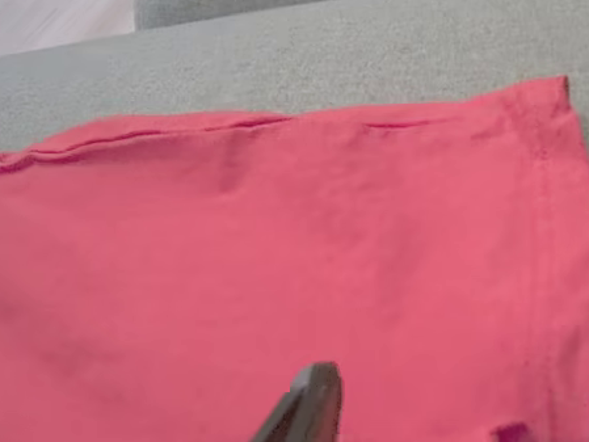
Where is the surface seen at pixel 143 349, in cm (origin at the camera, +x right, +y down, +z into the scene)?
(-3.9, 3.4, 18.0)

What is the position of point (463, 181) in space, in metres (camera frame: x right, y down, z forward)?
(0.048, -0.012, 0.184)

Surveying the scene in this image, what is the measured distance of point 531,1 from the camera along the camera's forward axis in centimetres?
27.7

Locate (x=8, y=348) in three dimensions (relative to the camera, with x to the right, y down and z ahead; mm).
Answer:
(-77, 36, 197)

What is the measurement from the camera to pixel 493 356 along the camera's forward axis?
0.139m

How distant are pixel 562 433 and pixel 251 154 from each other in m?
0.134

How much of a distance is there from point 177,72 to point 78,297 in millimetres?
138

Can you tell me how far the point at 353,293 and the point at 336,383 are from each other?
0.229ft

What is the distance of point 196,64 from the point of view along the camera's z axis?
12.30 inches

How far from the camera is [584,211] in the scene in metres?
0.155

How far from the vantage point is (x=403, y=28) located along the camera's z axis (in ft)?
0.941

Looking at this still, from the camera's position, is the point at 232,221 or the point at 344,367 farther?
the point at 232,221

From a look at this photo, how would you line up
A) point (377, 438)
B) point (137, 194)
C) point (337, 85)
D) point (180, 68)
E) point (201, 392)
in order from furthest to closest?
point (180, 68), point (337, 85), point (137, 194), point (201, 392), point (377, 438)

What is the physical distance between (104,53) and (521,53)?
0.697 ft

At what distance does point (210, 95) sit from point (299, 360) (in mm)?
147

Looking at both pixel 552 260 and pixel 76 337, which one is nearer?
pixel 552 260

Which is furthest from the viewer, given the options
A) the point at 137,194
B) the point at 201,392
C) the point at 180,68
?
the point at 180,68

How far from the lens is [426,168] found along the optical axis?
19.4 centimetres

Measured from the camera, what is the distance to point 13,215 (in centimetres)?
23.4

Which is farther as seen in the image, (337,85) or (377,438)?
(337,85)

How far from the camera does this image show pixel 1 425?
17.9 cm

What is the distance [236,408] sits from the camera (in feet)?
0.514
